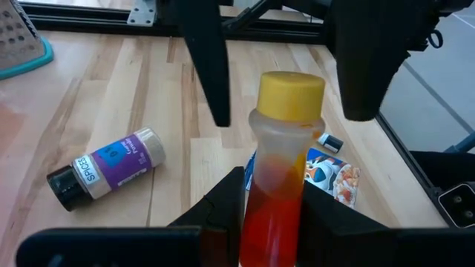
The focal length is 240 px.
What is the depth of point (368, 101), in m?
0.063
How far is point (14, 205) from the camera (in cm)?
25.0
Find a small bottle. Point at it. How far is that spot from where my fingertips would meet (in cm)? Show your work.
Where the fingertips would meet: pixel (261, 177), depth ≈ 11.0 cm
Small bottle: pixel (98, 173), depth ≈ 24.1 cm
Ahead = object depth - fingertip depth = 24.1 - 11.0 = 13.1 cm
Right of the fingertips ≈ -15.3 cm
Down from the fingertips ≈ 1.9 cm
Total distance = √(ahead² + right² + down²) = √(13.1² + (-15.3)² + 1.9²) = 20.2 cm
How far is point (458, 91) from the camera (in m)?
2.124
